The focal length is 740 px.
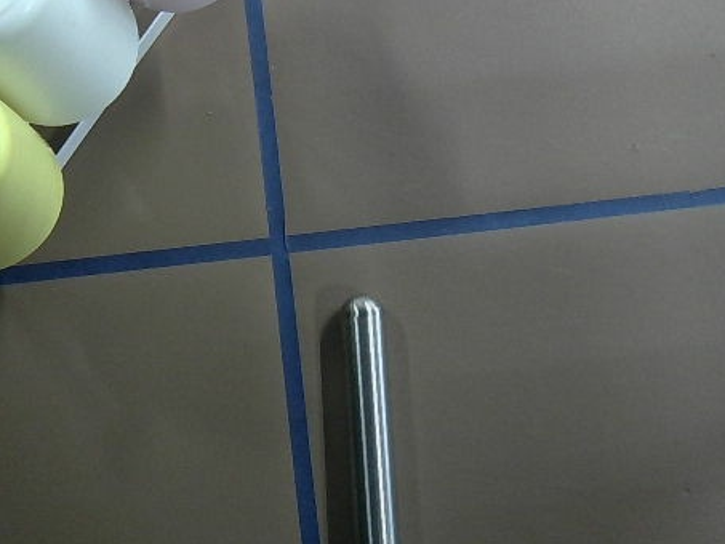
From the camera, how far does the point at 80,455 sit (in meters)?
0.401

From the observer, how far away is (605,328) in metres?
0.420

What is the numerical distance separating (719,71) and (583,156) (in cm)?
9.4

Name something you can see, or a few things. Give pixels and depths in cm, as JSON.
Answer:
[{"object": "metal rod", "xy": [367, 460], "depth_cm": 39.5}]

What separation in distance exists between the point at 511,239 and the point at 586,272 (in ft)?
0.150

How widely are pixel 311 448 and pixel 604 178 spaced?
0.222 meters

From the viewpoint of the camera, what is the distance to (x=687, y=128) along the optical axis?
1.402 ft

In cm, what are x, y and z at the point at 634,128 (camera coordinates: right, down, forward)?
(15.4, -8.2, 42.6)

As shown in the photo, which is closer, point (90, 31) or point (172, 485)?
point (90, 31)

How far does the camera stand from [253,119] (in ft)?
1.356

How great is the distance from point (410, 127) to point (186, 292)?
0.510 feet

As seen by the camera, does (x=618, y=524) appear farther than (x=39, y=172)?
Yes

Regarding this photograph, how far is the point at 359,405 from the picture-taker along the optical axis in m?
0.398

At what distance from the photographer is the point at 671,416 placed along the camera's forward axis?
0.420m

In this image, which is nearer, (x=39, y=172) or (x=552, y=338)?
(x=39, y=172)

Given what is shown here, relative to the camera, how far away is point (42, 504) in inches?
15.69

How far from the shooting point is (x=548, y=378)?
16.43 inches

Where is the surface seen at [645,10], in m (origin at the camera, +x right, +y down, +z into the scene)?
(0.163, -0.151, 0.429)
